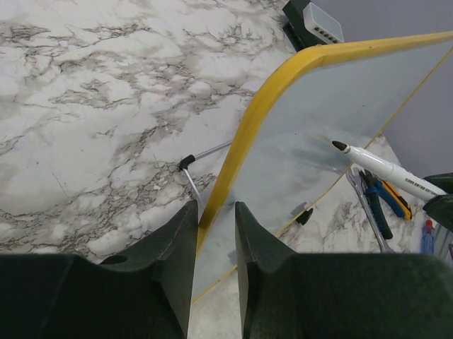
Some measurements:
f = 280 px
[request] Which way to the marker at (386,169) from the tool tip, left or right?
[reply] right
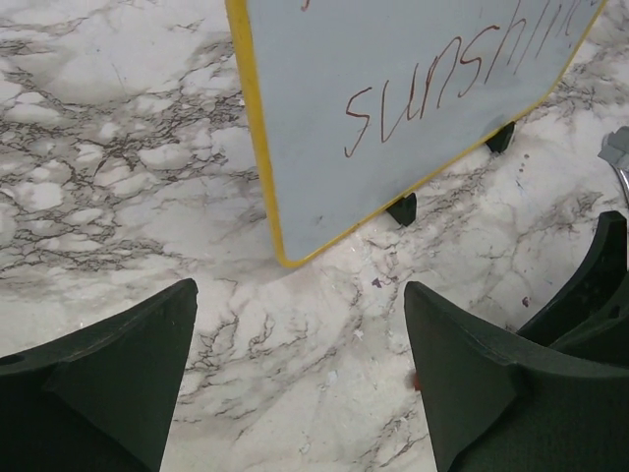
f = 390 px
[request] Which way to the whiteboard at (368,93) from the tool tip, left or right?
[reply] right
